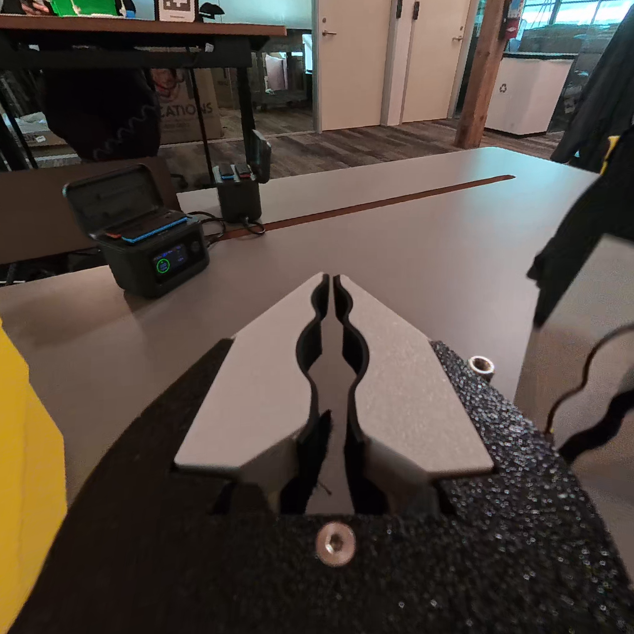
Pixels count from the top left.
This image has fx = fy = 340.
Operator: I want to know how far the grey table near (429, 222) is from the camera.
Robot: Approx. 42 centimeters.
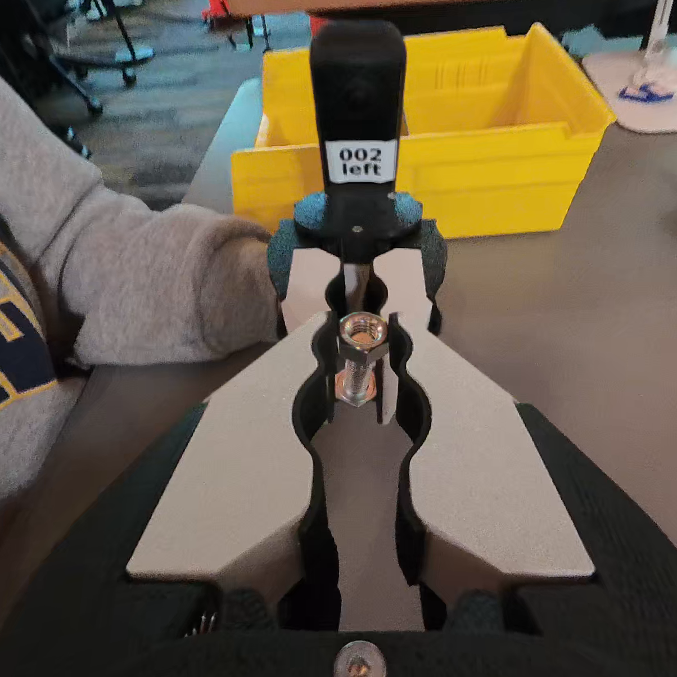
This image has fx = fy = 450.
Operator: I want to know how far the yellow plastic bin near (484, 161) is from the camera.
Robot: Approx. 35 centimeters.
